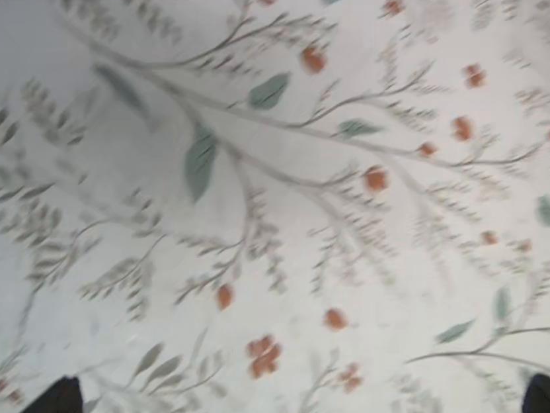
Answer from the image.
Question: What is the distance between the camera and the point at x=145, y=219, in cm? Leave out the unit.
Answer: 21.3

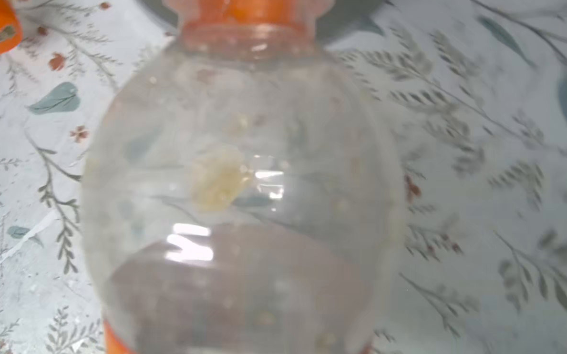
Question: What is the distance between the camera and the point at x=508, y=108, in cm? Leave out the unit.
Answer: 21.1

